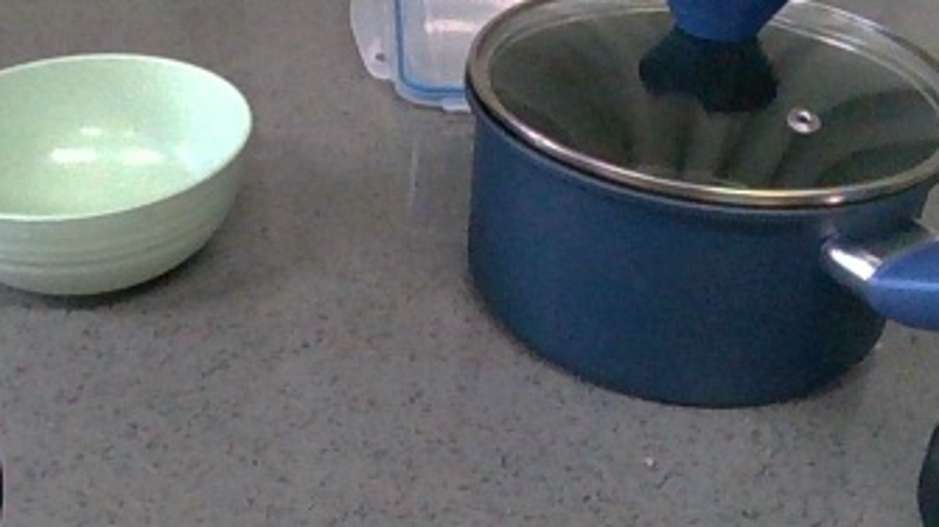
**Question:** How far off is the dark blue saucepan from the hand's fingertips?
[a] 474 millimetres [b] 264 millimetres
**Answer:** b

